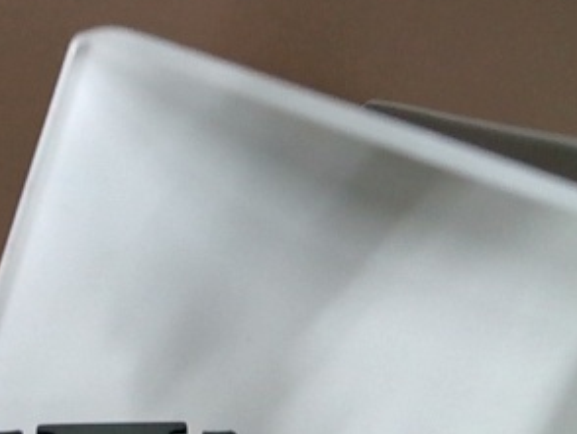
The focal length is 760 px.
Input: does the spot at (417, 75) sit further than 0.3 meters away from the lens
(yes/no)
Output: Yes
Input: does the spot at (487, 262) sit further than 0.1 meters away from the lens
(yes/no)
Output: Yes
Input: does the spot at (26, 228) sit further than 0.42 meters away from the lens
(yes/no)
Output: No
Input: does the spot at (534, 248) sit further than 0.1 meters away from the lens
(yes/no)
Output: Yes
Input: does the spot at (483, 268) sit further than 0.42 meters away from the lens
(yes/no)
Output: No
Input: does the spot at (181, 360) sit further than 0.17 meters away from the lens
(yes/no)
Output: Yes
